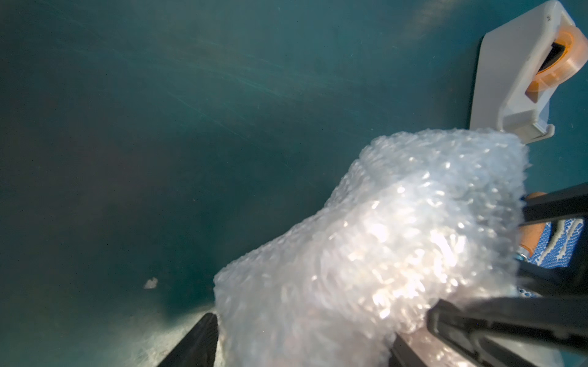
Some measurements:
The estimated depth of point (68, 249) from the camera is 9.9cm.
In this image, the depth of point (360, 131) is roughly 15.8cm.
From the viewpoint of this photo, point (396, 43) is 17.0cm away.
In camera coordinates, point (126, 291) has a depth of 10.7cm.
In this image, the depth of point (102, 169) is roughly 10.3cm.
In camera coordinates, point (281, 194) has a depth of 13.6cm.
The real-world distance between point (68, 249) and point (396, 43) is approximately 25.1cm.
